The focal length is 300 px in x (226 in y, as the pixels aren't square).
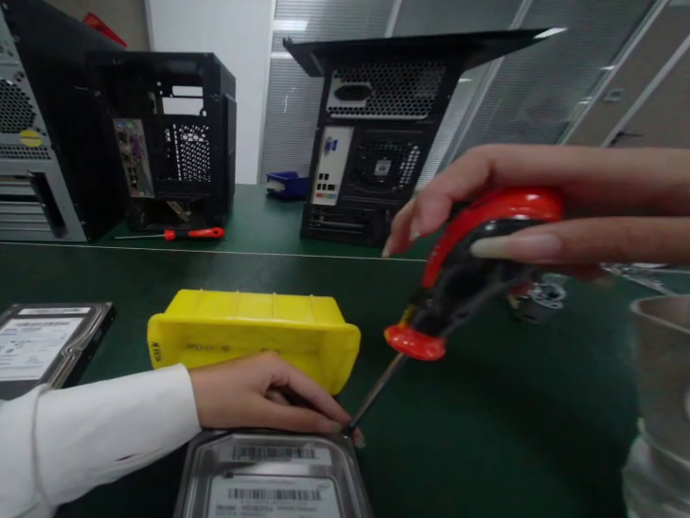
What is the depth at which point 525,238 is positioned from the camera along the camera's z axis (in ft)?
0.37

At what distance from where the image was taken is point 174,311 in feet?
0.62

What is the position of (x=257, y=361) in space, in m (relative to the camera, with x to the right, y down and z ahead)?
(-0.059, 0.092, 0.195)

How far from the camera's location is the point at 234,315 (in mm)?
200

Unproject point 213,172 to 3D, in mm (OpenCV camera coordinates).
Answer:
(-215, -194, 451)

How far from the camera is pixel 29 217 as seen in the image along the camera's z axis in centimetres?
34.9

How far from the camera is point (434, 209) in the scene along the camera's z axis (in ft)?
0.40

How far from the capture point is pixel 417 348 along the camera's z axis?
15.5 cm

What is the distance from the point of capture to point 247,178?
2796mm

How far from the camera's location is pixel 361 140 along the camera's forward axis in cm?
46.5

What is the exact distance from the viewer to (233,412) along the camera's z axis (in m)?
0.17

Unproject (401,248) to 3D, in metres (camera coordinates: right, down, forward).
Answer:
(0.023, -0.007, 0.149)
